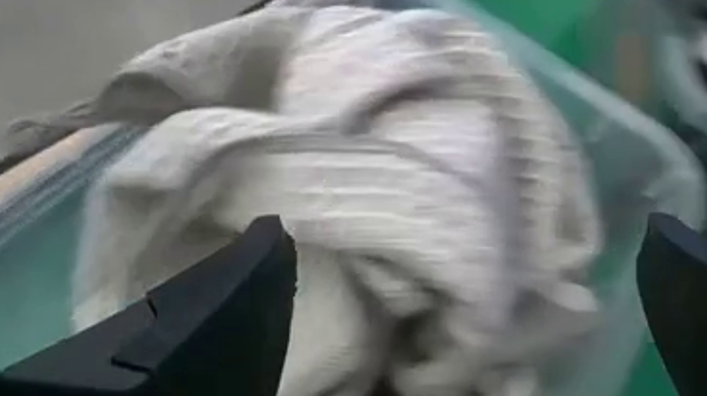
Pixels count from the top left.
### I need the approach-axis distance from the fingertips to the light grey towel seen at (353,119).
about 107 millimeters

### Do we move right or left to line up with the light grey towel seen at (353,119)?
left

